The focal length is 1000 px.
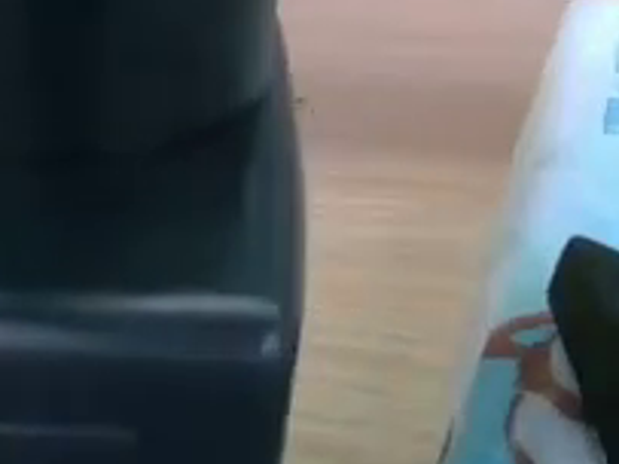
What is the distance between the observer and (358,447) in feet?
0.674

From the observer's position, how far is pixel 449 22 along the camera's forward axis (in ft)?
1.231

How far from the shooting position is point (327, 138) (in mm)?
318

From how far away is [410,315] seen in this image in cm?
24.7

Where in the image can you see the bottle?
(32, 453)

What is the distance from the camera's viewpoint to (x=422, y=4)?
373 mm

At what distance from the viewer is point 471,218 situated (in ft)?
0.955
